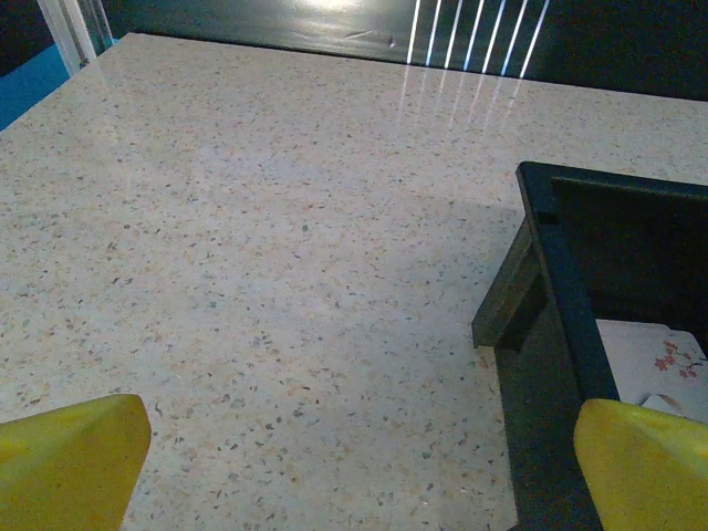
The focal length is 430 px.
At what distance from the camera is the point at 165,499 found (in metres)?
0.150

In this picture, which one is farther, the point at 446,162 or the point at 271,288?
the point at 446,162

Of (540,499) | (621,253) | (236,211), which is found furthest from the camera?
(236,211)

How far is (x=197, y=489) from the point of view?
0.152 metres

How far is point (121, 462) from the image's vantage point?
0.277ft

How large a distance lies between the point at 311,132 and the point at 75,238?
0.171 meters

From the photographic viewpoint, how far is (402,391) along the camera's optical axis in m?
0.184

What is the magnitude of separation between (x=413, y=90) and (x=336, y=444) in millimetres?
315

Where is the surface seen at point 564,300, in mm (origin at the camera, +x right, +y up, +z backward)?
(58, -10, -118)

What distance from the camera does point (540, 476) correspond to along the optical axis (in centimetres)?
13.5

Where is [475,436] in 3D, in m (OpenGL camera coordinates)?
(0.049, -0.069, -0.172)

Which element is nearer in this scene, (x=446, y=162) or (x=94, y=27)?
(x=446, y=162)

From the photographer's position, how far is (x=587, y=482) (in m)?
0.088

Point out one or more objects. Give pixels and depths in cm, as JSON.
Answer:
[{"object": "black tray", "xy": [550, 278], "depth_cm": 12.3}, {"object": "white card", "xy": [654, 356], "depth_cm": 19.1}]

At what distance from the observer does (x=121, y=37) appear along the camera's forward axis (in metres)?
0.437

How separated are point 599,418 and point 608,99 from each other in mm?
407

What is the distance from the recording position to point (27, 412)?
0.167 meters

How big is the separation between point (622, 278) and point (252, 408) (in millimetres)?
162
